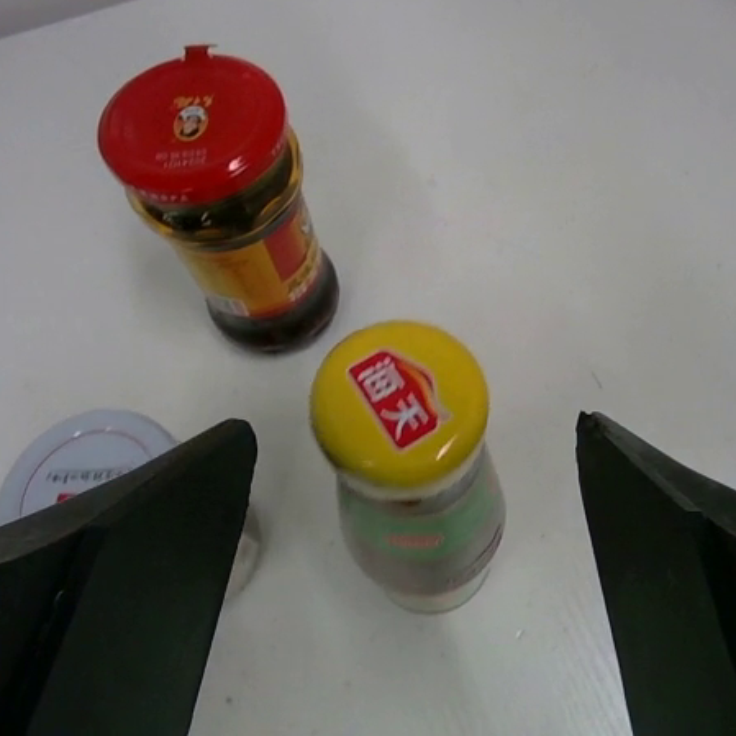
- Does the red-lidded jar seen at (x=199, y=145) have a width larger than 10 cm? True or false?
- False
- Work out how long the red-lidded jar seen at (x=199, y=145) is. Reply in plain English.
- Roughly 13.5 cm.
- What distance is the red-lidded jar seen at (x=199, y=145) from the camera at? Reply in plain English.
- It's about 21.6 cm away.
